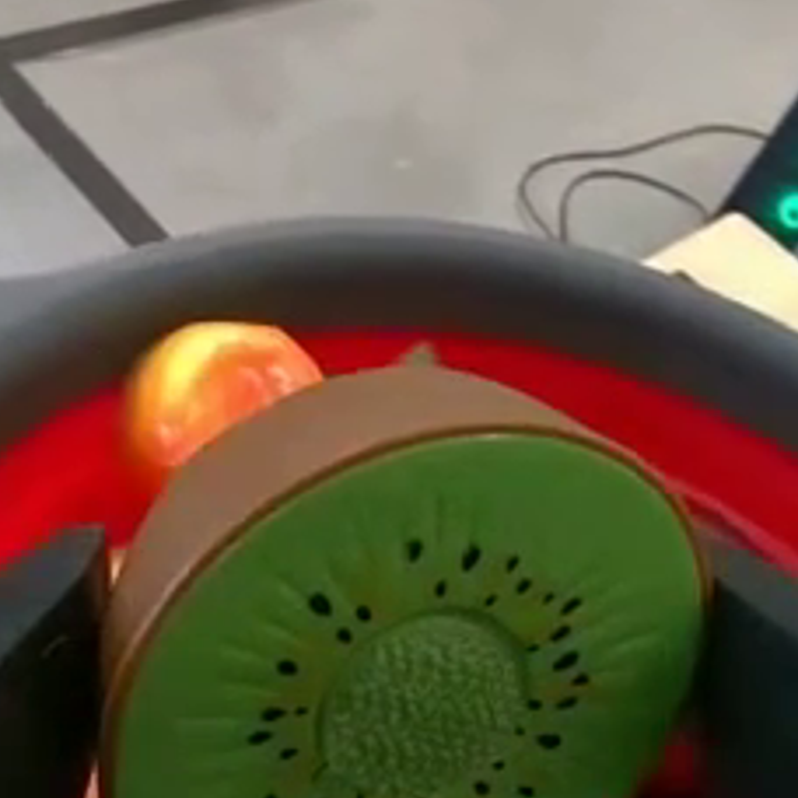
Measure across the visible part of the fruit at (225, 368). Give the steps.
Actual span ≈ 2.4 cm
Edges: (128, 432), (281, 333)
Span in pixels = √((281 − 128)² + (432 − 333)²) = 182 px
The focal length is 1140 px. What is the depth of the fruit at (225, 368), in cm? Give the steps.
Distance = focal length × actual span ÷ span in pixels = 1140 × 2.4 ÷ 182 = 15.0 cm
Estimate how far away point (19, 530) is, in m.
0.15
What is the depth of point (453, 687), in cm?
8.6
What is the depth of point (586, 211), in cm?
204.6
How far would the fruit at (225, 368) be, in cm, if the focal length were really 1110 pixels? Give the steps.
Distance = focal length × actual span ÷ span in pixels = 1110 × 2.4 ÷ 182 = 14.6 cm
